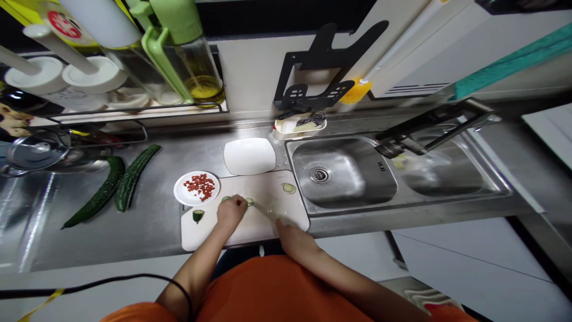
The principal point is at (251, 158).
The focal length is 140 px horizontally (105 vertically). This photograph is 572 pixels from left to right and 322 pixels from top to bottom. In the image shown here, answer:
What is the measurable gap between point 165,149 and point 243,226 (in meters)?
0.468

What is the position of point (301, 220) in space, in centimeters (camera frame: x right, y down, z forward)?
(15.7, 25.8, 44.4)

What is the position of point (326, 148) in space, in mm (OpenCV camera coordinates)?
(368, -60, 694)

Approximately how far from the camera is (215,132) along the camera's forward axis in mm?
583

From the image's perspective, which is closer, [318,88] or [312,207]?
[318,88]

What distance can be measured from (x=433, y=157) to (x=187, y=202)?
1066 mm

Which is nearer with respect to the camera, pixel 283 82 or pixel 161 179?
pixel 283 82

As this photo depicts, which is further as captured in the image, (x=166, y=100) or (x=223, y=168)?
(x=223, y=168)

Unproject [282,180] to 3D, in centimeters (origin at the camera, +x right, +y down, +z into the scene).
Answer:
(10.7, 10.1, 48.8)

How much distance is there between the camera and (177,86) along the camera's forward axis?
194mm

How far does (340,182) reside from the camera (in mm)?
687

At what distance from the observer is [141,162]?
50.2 centimetres

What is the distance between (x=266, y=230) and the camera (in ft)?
1.435

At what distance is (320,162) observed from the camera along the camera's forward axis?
2.397 ft

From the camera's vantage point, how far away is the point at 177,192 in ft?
1.513

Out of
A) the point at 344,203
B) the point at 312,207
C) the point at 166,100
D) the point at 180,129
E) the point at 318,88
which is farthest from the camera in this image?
the point at 344,203

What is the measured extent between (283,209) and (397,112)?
2.289 ft

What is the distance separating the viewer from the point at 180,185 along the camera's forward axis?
0.472m

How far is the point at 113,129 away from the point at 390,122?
1.088m

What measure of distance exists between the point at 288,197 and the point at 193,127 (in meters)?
0.505

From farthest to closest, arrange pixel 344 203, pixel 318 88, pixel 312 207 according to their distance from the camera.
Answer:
1. pixel 344 203
2. pixel 312 207
3. pixel 318 88

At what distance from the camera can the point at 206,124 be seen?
0.563 m

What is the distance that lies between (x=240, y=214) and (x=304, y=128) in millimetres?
417
